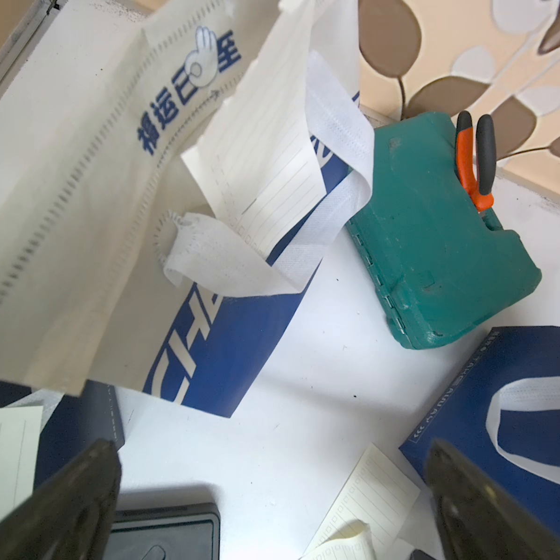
TCP to the back bag at (227, 348) along tool axis = 8.9 centimetres.
hand lateral shift for the back bag at (227, 348) = Left: 2.7 centimetres.
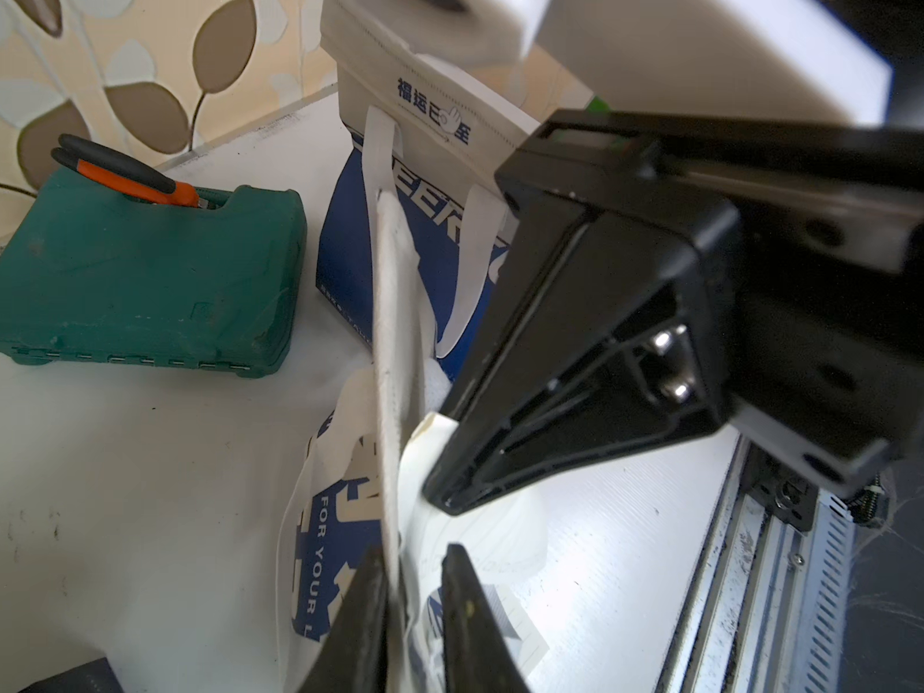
TCP to the receipt at (475, 534) along tool axis = 4.1 centimetres.
hand lateral shift for the receipt at (475, 534) = Right: 2.3 centimetres.
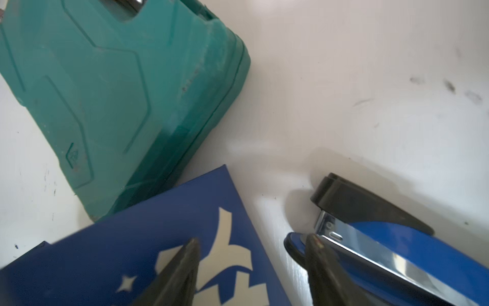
TCP to the blue-and-black stapler at (384, 244) along tool axis = 0.6 centimetres.
hand lateral shift for the blue-and-black stapler at (384, 244) = Right: 8.1 centimetres.
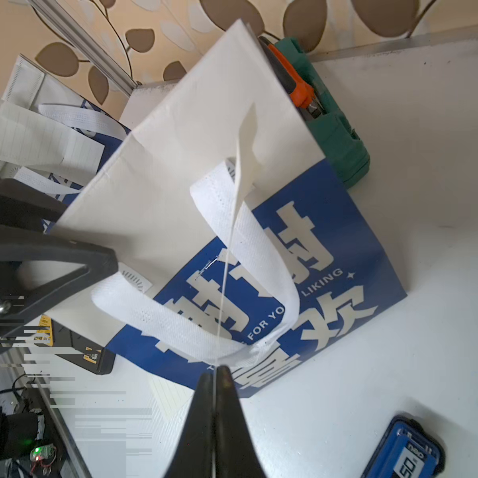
TCP to the upright navy bag at (316, 256) along tool axis = 9.5 centimetres.
hand lateral shift for the upright navy bag at (316, 256) = Right: 7.2 centimetres.
